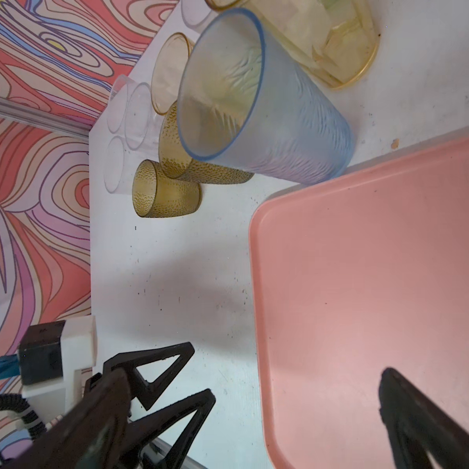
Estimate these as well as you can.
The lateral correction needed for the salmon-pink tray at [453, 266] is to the right.
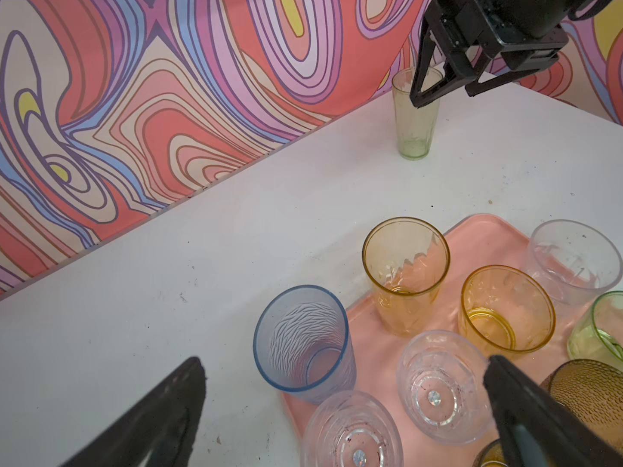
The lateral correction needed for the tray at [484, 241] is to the right.
